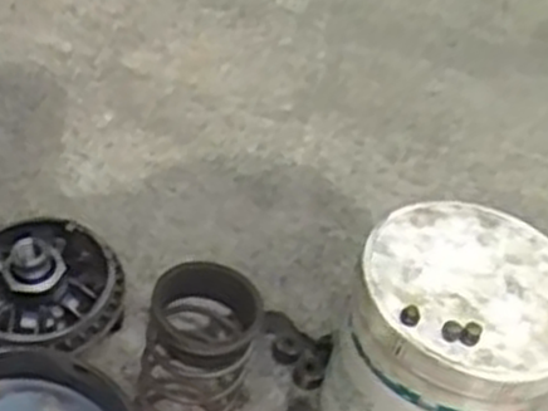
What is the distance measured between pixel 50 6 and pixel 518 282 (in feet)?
1.548

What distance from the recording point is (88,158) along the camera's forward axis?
719 mm

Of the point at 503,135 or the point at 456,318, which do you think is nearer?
the point at 456,318

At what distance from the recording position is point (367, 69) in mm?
851

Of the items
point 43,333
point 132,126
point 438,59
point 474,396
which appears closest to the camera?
point 474,396

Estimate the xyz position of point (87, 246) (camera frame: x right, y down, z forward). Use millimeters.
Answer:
(-116, 26, 625)

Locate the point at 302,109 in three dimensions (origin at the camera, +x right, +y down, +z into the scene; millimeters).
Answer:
(22, -75, 804)

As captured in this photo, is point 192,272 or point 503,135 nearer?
point 192,272

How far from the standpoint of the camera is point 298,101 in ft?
2.666

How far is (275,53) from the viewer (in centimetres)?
84.8

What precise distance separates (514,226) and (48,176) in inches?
12.53

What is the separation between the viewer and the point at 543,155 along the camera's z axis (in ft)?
2.651

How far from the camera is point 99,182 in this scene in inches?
27.77

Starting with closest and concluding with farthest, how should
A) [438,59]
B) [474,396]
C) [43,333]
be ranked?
[474,396], [43,333], [438,59]

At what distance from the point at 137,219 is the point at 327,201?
140 millimetres

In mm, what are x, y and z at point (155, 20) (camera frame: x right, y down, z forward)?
(-99, -154, 844)

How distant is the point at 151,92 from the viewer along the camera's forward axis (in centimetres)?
78.0

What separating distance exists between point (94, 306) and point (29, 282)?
42 millimetres

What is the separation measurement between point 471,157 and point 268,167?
0.531 ft

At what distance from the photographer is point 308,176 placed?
0.750 m

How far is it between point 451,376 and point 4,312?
263mm

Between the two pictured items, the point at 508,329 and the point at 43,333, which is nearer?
the point at 508,329

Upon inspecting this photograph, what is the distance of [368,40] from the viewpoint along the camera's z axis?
87.5 cm
